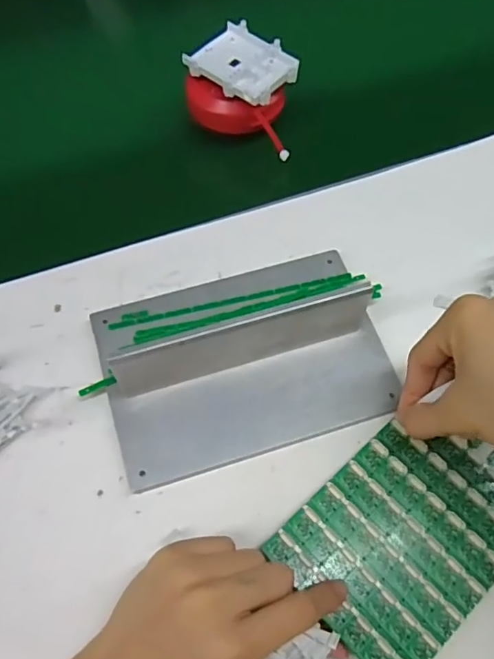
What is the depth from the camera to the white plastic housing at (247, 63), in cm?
43.6
